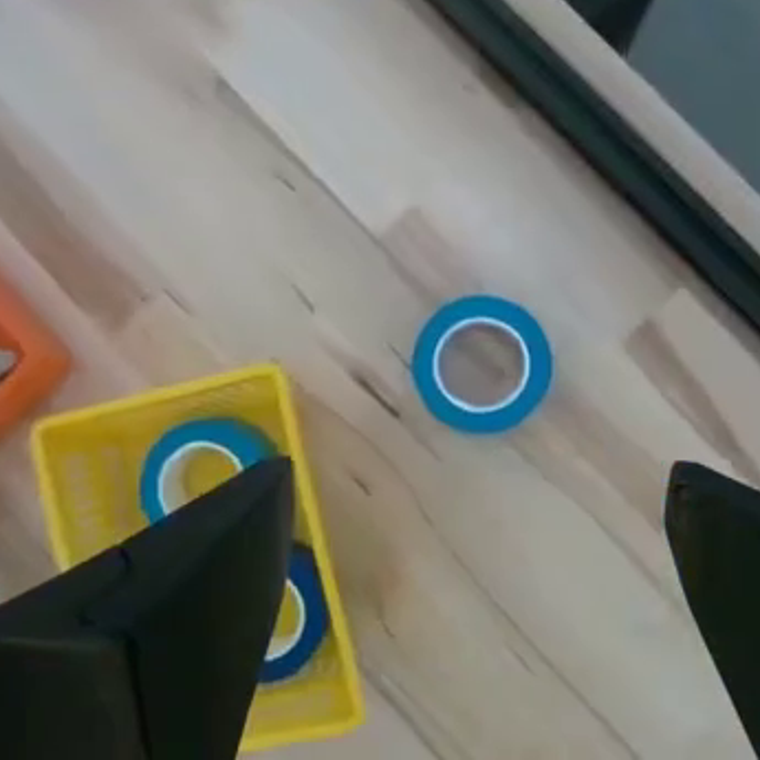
<question>Is the TCP nearer the slotted yellow bin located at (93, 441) or the blue tape roll located at (481, 309)? Reply in plain English.</question>
<answer>The blue tape roll, it's closer.</answer>
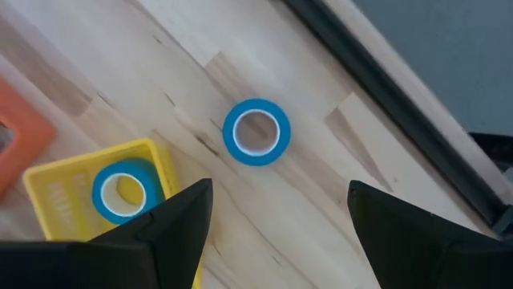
<question>Is the TCP nearer the slotted yellow bin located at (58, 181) or the blue tape roll located at (252, 157)? Reply in plain English.</question>
<answer>The blue tape roll, it's closer.</answer>
